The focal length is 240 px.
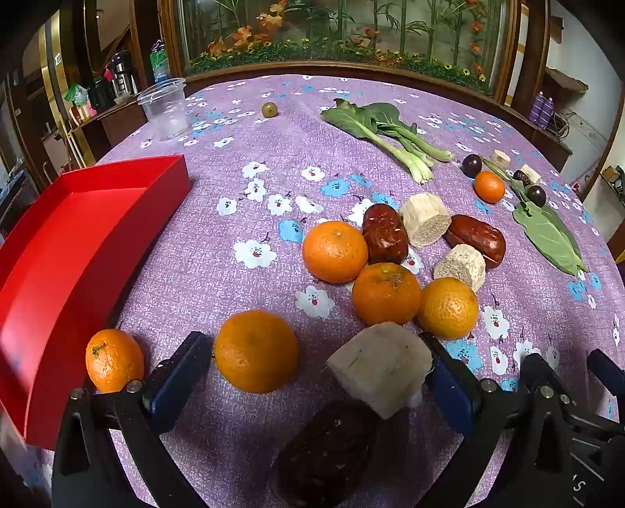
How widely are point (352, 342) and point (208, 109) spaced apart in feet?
1.477

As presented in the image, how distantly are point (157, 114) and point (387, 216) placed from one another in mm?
343

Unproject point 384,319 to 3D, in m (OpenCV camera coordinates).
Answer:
(0.032, 0.025, 0.099)

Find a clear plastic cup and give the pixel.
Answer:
(164, 108)

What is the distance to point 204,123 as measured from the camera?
0.979ft

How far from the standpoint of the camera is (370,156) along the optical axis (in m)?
0.210

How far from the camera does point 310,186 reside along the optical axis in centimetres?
18.6

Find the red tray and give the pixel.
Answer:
[70,242]

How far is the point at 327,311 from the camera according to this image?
0.404 ft

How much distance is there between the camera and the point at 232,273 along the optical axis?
137mm

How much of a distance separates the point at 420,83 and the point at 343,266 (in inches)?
49.98

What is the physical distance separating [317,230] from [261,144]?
0.543 feet

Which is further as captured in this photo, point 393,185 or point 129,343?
point 393,185

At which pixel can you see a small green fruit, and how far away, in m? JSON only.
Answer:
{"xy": [268, 108], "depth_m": 0.281}

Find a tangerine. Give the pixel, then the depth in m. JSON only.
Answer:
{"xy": [256, 351], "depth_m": 0.083}

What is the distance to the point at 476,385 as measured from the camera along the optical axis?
2.41 inches

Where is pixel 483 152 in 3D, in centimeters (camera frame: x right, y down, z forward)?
(25.9, -16.7, 26.4)

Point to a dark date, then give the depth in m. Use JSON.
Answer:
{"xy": [326, 453], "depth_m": 0.064}

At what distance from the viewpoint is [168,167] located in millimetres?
148

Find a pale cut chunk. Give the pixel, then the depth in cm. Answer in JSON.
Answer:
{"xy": [381, 367], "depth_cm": 7.7}

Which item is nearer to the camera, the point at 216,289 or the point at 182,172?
the point at 216,289

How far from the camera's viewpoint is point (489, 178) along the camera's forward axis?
17.2cm

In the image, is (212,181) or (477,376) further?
(212,181)
